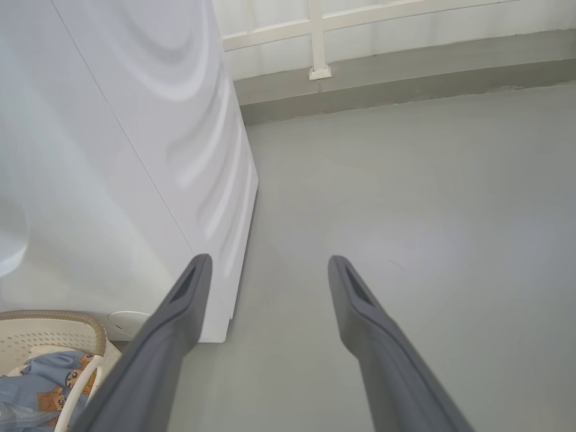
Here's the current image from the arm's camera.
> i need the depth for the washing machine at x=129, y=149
Its depth is about 268 mm.
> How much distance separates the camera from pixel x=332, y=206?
I'd estimate 688 mm.
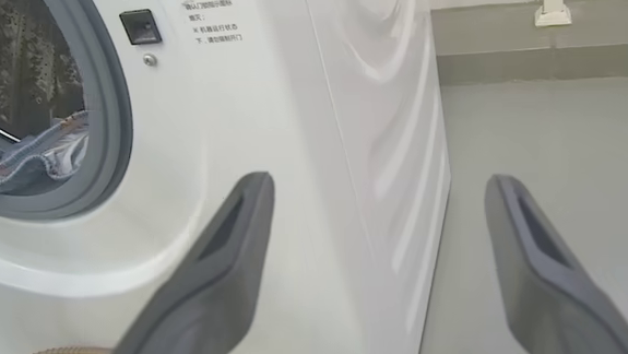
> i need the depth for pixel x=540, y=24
Its depth is about 1097 mm.
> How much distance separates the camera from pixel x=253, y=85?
I'd estimate 317 mm.
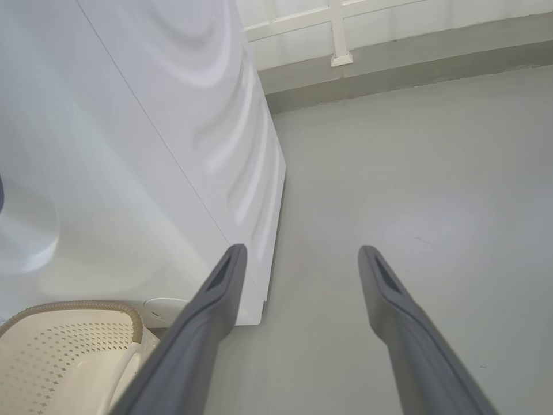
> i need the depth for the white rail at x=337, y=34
Its depth is about 962 mm.
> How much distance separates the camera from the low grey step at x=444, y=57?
I'd estimate 849 mm.
